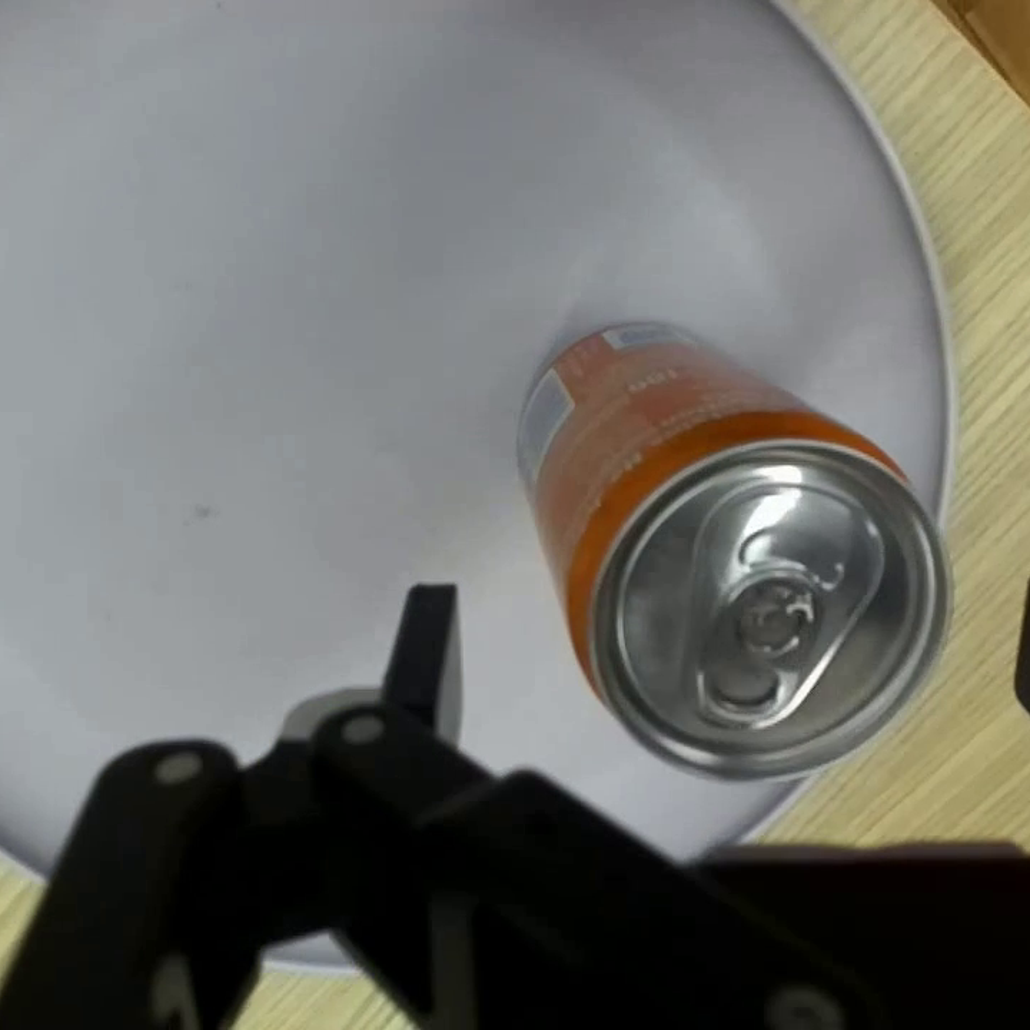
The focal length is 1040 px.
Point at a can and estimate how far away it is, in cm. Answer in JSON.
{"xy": [605, 431], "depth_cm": 17.2}
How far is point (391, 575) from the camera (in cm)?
25.5
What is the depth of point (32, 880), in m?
0.278
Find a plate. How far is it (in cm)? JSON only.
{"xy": [122, 358], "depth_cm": 23.5}
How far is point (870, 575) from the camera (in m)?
0.153
